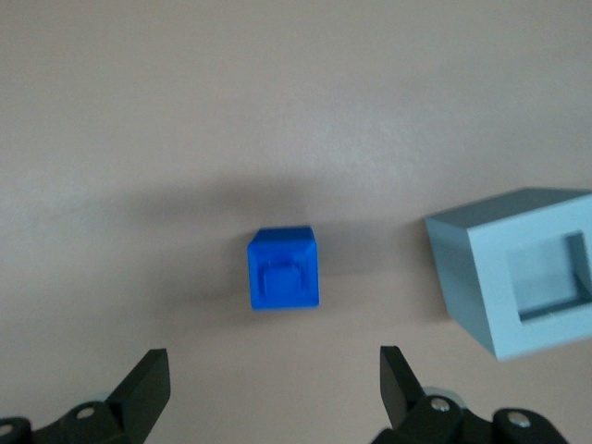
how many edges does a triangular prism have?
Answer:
nine edges
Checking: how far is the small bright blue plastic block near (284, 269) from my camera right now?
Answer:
212mm.
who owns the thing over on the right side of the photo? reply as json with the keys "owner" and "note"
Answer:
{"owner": null, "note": "can't tell who owns it from the photo"}
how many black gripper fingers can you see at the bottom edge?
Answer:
two
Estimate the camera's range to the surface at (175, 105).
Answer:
285mm.
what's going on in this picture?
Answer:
a black gripper is reaching in over a plain pale surface with a small bright blue block near the middle and a bigger light blue block with a square recess at the right.
